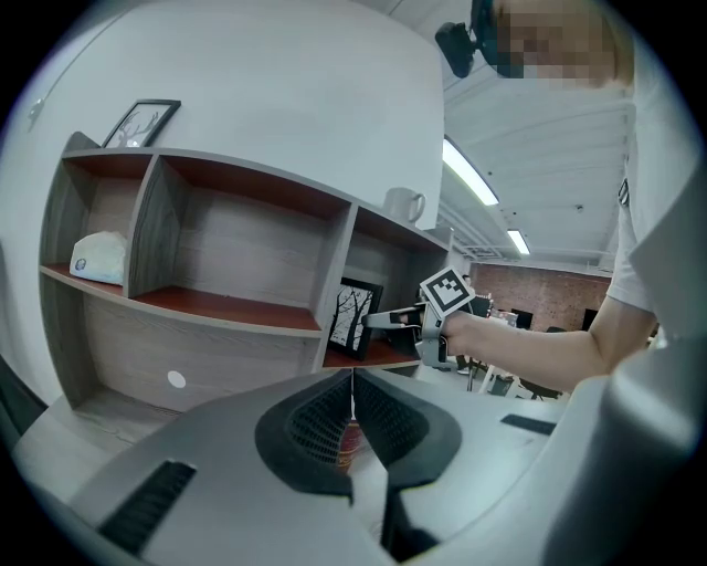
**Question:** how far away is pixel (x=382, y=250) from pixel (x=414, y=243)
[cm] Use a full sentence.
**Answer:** The distance from pixel (x=414, y=243) to pixel (x=382, y=250) is 8.8 cm.

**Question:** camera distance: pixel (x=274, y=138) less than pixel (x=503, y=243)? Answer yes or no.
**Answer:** yes

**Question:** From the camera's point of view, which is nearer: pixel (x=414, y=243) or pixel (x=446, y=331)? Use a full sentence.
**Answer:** In this photo, of pixel (x=414, y=243) and pixel (x=446, y=331), the one closer to the camera is pixel (x=446, y=331).

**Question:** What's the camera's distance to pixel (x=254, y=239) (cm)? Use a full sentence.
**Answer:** Looking through the camera, pixel (x=254, y=239) is about 30.1 cm away.

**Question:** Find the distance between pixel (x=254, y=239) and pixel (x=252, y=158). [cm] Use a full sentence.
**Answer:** Taking depth into account, pixel (x=254, y=239) and pixel (x=252, y=158) are 17.8 cm apart.

